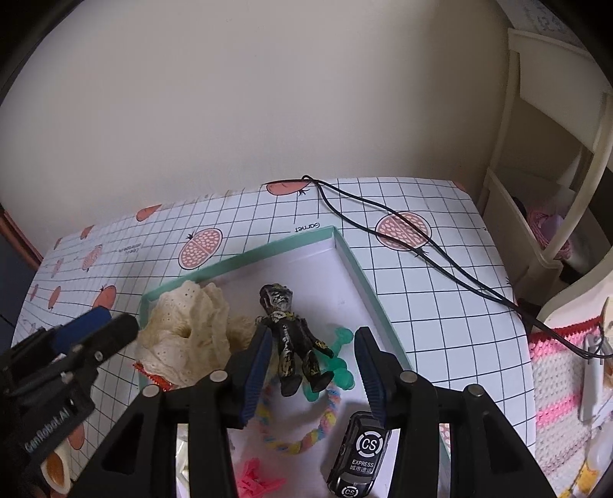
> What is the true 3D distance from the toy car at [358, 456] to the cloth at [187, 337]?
0.147 m
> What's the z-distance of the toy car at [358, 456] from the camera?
0.114 m
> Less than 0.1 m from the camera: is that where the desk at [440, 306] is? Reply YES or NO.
NO
